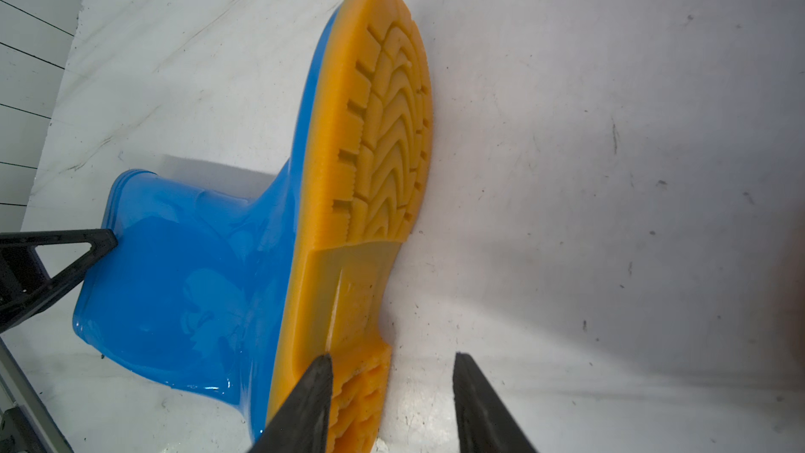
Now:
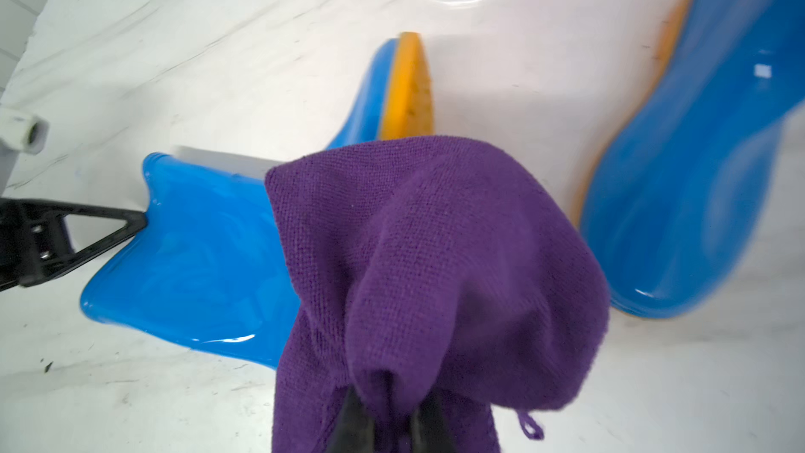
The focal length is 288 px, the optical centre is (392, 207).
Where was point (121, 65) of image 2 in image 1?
[153, 34]
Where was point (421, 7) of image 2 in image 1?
out of view
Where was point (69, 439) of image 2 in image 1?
[122, 430]
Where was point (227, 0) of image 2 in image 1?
out of view
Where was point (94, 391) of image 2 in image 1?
[139, 388]
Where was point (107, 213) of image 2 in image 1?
moved
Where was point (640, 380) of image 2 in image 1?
out of view
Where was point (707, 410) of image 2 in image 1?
out of view
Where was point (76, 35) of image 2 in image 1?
[115, 5]
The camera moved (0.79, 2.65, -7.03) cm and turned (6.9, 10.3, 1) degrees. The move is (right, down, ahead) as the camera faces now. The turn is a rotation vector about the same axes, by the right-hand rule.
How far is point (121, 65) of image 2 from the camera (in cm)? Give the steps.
Match in image 1: (153, 34)
Lens distortion: small, but non-square pixels can throw off triangulation
Depth ≈ 37.3 cm
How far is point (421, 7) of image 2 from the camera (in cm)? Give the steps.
Match in image 1: out of view, so can't triangulate
Depth ≈ 28.1 cm
